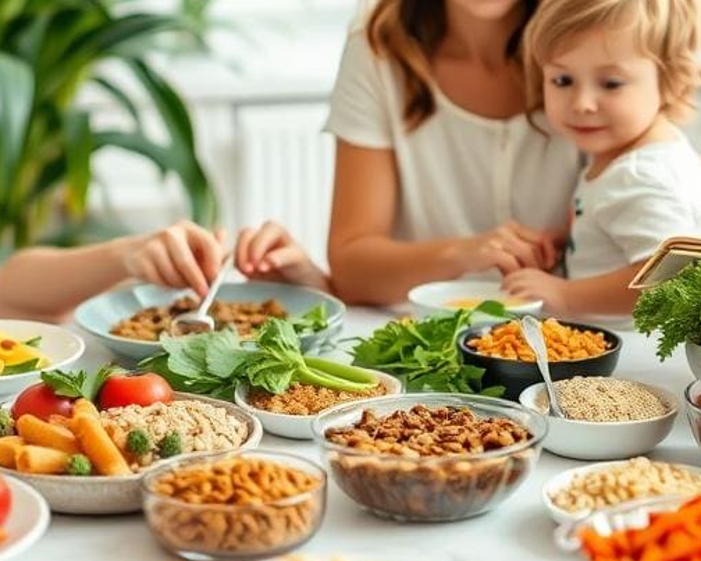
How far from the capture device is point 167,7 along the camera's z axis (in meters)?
4.05

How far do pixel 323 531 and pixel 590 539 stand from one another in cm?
27

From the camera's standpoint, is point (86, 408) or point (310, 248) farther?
point (310, 248)

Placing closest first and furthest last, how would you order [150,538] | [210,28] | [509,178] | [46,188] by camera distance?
1. [150,538]
2. [509,178]
3. [46,188]
4. [210,28]

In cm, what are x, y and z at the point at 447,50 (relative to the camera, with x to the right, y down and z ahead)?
(14, -34, 241)

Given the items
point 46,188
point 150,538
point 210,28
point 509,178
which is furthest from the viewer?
point 210,28

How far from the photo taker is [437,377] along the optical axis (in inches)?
63.8

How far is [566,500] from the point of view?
1352mm

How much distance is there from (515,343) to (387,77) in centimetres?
82

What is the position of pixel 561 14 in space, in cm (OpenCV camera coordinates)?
(26, -33, 202)

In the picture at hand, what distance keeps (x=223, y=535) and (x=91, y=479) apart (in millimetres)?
153

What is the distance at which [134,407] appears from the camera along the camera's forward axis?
1475 mm

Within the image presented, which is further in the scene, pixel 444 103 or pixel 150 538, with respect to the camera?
pixel 444 103

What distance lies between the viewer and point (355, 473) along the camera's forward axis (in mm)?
1343

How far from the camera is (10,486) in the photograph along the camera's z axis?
1.33 metres

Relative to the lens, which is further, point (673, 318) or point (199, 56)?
point (199, 56)

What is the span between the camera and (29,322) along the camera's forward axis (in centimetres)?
191

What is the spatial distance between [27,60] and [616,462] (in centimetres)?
192

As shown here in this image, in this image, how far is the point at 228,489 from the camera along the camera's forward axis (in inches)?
50.3

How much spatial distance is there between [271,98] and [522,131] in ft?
5.60

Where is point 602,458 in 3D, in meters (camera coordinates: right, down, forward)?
(0.23, 0.16, 1.49)

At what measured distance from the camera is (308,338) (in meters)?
1.77

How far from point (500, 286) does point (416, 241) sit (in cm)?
40
